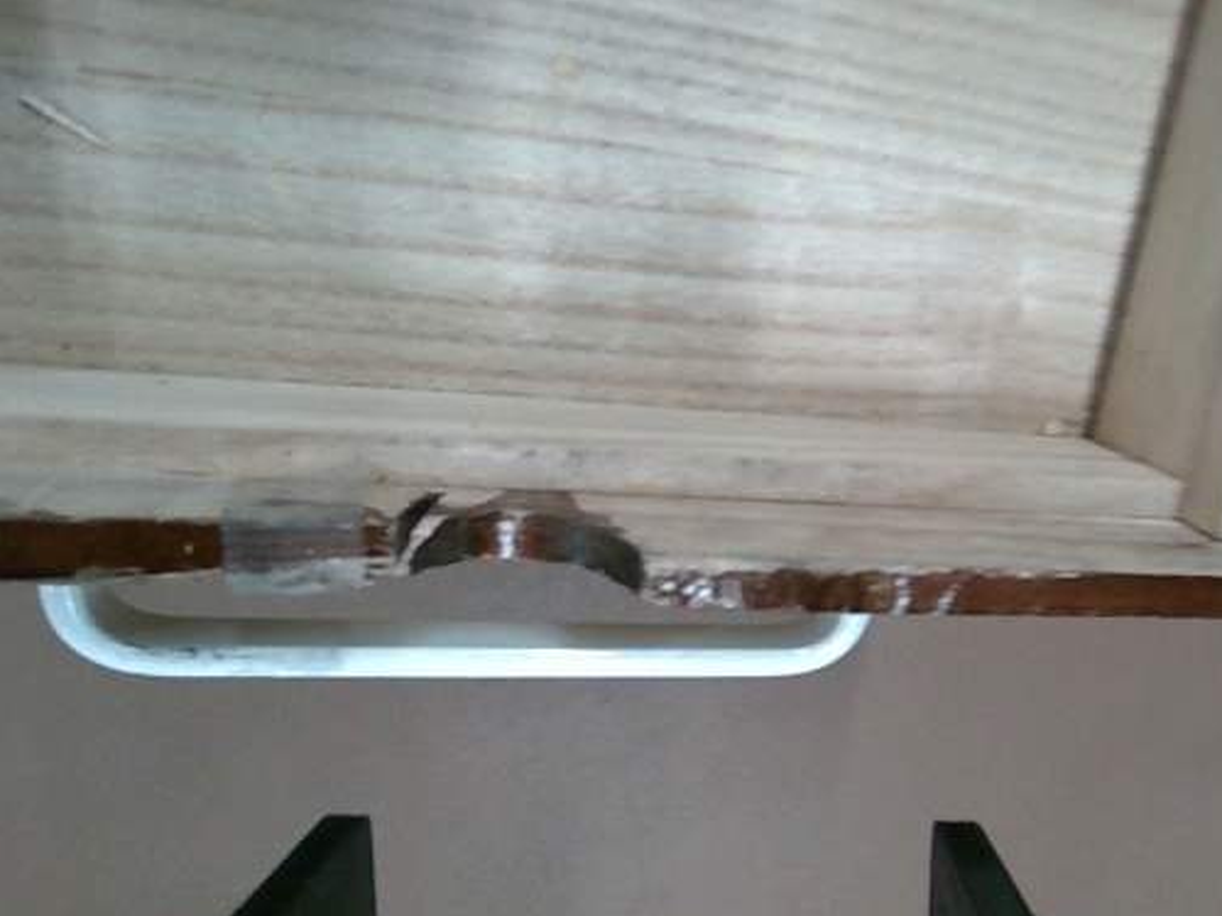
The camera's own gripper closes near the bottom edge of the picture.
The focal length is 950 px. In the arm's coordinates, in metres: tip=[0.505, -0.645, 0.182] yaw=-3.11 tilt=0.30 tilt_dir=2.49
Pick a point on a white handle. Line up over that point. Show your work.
White handle: pixel (128, 640)
Where the gripper would land: (557, 553)
Gap right in the picture ≈ -0.092 m
Gap up in the picture ≈ 0.034 m (measured in the arm's xy plane; from this camera angle, the point appears below the landing spot)
Picture right, in the arm's axes = (cos(yaw), sin(yaw)) = (cos(-3.11), sin(-3.11)) = (-1.000, -0.032)
Picture up, in the arm's axes = (-sin(yaw), cos(yaw)) = (0.032, -1.000)
Move = gap right · picture right + gap up · picture up = -0.092 · (-1.000, -0.032) + 0.034 · (0.032, -1.000) = (0.093, -0.031) m
New position = tip + move = (0.505, -0.645) + (0.093, -0.031) = (0.598, -0.676) m
Distance to move = √(0.093² + (-0.031)²) = 0.098 m
Lined up before moving (within 0.02 m)? 0.098 ≥ 0.02, so no
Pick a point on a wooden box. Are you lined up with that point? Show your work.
Wooden box: pixel (743, 263)
Where the gripper would land: (557, 553)
Gap right in the picture ≈ 0.039 m
Gap up in the picture ≈ 0.101 m
Picture right, in the arm's axes = (cos(yaw), sin(yaw)) = (cos(-3.11), sin(-3.11)) = (-1.000, -0.032)
Picture up, in the arm's axes = (-sin(yaw), cos(yaw)) = (0.032, -1.000)
Move = gap right · picture right + gap up · picture up = 0.039 · (-1.000, -0.032) + 0.101 · (0.032, -1.000) = (-0.036, -0.102) m
New position = tip + move = (0.505, -0.645) + (-0.036, -0.102) = (0.469, -0.747) m
Distance to move = √((-0.036)² + (-0.102)²) = 0.108 m
Lined up (within 0.02 m)? 0.108 ≥ 0.02, so no
